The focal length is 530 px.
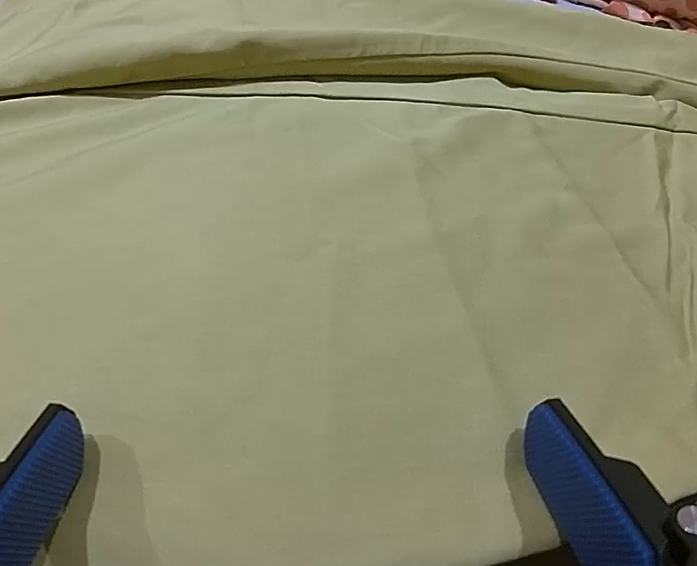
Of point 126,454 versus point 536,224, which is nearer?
point 126,454

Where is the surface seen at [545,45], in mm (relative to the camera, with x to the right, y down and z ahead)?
(113, -132, 263)

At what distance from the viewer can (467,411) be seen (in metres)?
0.121

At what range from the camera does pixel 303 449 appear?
0.113 m

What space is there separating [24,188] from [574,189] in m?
0.209

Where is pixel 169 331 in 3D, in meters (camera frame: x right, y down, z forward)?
(-0.047, 0.013, 0.133)

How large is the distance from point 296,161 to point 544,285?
0.098m

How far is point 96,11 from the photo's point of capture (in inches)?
12.11

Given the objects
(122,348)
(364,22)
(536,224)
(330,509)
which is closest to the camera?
(330,509)

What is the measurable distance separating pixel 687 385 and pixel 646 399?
17 millimetres

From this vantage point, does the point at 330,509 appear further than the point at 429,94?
No

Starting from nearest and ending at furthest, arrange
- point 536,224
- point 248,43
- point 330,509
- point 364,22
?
point 330,509 < point 536,224 < point 248,43 < point 364,22

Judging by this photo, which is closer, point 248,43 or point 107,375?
point 107,375

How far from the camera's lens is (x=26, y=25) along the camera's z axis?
11.63 inches

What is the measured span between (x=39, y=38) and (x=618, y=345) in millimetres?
358

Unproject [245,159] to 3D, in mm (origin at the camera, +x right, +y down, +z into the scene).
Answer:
(-38, -46, 190)

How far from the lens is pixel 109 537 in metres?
0.094

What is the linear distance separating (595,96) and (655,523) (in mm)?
243

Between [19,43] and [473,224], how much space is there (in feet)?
1.013

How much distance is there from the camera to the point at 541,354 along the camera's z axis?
0.439 ft

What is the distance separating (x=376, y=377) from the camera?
0.127m

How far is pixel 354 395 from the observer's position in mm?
123

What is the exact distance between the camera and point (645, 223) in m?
0.178
